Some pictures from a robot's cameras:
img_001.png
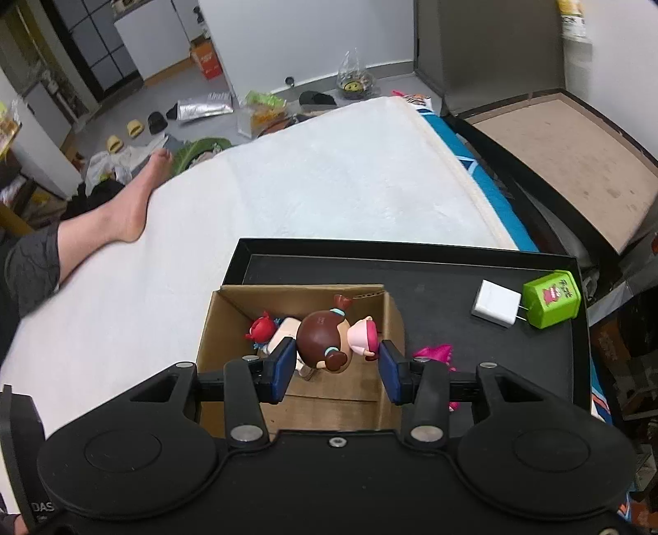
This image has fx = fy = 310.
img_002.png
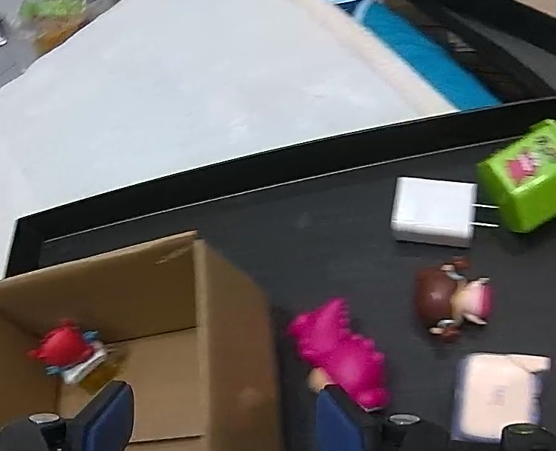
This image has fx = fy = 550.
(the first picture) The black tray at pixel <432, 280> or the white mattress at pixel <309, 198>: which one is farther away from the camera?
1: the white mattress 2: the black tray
1
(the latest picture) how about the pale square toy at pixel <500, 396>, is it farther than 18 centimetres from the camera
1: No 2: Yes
2
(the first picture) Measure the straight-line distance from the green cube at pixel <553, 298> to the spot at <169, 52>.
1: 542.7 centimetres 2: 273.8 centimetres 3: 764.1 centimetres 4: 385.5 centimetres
2
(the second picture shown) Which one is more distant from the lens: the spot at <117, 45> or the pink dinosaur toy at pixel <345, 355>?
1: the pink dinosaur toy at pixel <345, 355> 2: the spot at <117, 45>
2
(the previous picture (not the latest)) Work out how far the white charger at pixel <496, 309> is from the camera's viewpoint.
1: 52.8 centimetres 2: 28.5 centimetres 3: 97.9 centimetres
2
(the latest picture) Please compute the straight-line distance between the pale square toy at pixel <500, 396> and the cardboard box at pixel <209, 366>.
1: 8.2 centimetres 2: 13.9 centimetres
2
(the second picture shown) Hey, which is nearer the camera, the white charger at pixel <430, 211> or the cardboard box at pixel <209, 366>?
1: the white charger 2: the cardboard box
2
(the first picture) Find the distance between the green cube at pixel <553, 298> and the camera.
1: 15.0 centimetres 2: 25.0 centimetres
2
